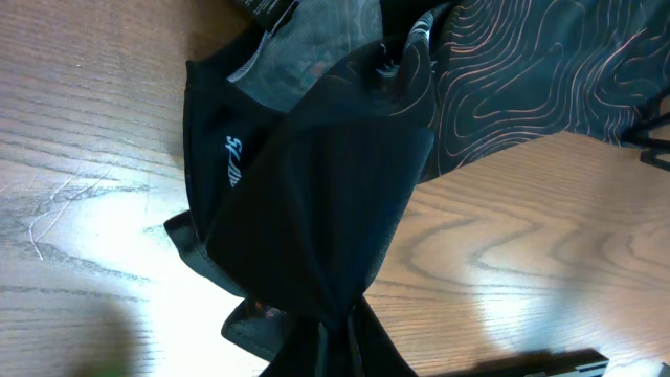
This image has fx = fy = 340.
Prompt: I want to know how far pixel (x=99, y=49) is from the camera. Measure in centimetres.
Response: 19.5 centimetres or so.

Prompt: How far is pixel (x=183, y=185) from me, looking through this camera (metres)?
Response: It's roughly 0.234 metres from the lens.

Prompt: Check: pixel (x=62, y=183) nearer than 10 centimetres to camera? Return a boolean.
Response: false

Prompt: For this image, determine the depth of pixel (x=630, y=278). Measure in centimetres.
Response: The depth is 54.5 centimetres.

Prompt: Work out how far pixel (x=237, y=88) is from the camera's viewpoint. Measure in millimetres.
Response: It's roughly 228 millimetres from the lens.

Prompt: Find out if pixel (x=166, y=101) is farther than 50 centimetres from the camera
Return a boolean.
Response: false

